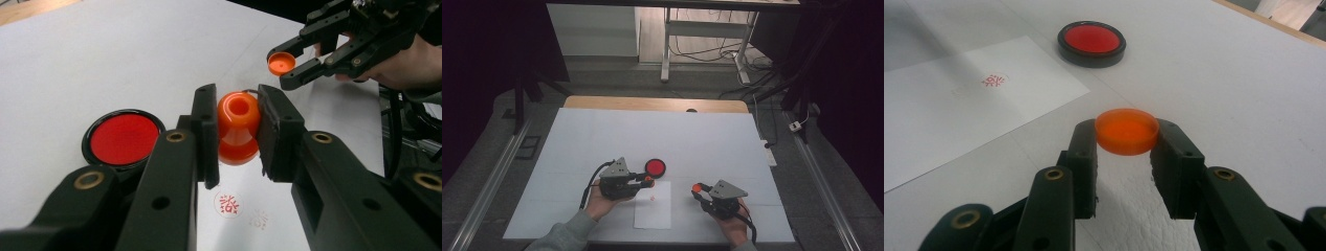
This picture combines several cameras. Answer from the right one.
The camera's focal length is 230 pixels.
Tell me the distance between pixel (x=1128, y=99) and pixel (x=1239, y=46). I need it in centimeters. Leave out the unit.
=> 18.7
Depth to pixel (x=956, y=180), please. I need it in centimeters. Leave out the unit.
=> 13.1
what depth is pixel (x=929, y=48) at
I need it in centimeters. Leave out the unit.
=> 20.5
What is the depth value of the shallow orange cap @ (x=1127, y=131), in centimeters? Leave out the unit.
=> 8.6
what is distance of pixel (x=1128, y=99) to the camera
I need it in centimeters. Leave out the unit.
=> 19.4
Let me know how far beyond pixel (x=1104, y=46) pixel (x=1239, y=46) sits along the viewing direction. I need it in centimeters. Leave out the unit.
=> 6.0
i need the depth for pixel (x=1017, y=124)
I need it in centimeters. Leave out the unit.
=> 16.2
